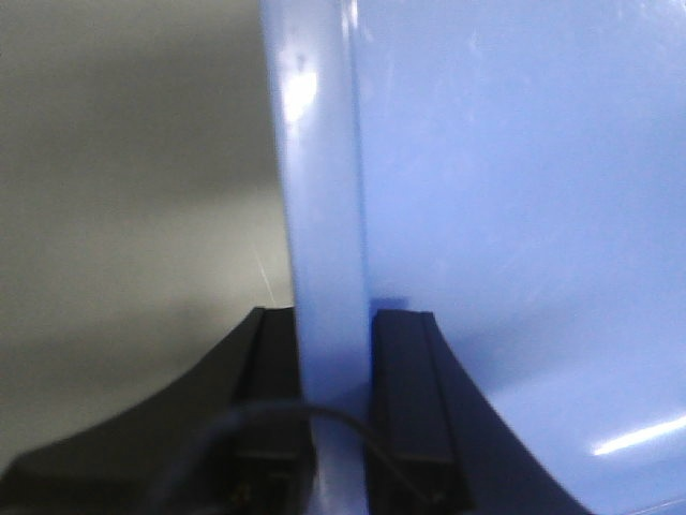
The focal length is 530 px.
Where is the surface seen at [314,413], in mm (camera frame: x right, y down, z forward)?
(-2, 29, 85)

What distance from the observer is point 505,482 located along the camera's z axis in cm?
6.3

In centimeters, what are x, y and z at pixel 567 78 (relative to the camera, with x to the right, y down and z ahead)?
(5.5, -3.6, 12.3)

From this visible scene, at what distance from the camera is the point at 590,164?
12.5 centimetres

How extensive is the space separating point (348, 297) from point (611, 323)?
0.308 feet

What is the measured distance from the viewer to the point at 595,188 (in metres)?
0.127

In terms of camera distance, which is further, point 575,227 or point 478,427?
point 575,227

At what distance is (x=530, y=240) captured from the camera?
0.128 metres

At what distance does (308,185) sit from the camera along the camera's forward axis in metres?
0.077

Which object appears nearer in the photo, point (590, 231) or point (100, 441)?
point (100, 441)

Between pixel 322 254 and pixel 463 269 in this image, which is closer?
pixel 322 254

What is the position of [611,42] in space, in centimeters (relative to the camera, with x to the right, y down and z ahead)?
(6.4, -4.4, 12.1)

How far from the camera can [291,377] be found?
87 mm

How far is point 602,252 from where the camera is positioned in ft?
0.439

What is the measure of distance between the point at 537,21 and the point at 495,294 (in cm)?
6.4

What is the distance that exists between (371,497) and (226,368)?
0.029 m

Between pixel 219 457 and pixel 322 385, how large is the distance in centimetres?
2.2

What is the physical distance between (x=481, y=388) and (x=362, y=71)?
93 mm

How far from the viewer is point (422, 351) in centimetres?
9.3

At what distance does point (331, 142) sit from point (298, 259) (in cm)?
1.8

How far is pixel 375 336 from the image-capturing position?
0.321 ft
